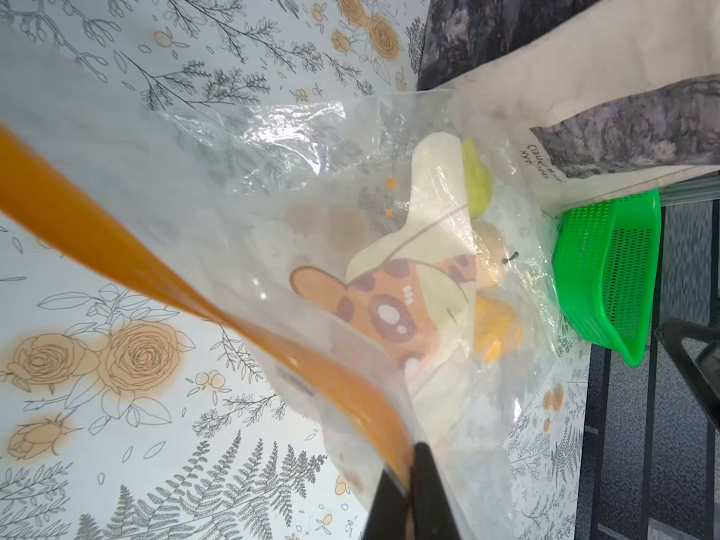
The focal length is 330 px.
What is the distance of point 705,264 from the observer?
0.58 m

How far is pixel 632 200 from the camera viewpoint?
2.133ft

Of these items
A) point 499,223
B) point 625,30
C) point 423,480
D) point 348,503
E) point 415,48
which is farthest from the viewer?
point 499,223

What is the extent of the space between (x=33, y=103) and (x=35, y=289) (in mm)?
95

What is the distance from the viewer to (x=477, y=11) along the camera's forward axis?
1.124 feet

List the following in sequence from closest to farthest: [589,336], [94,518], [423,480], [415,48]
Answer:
[423,480] → [94,518] → [415,48] → [589,336]

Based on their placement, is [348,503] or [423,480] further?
[348,503]

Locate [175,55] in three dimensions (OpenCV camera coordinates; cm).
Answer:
(-12.3, -13.6, 24.4)

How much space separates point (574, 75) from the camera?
0.921ft

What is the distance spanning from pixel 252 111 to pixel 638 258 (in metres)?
0.77

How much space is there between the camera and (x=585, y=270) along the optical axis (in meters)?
0.47

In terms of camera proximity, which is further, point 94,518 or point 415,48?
point 415,48

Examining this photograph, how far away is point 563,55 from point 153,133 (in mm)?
327

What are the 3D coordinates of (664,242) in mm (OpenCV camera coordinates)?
(685, -58, 651)

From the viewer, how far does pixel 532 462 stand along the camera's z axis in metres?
0.50

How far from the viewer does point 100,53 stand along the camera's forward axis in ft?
0.73

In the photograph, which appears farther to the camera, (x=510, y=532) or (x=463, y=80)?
(x=510, y=532)

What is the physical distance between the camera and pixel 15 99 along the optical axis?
0.664 feet

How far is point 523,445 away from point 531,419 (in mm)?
42

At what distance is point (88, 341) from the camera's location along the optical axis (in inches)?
8.55

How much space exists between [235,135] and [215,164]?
0.090 feet

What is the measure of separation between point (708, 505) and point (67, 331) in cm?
89.6

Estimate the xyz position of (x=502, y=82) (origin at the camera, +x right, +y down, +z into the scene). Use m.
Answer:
(0.142, -0.174, 0.309)
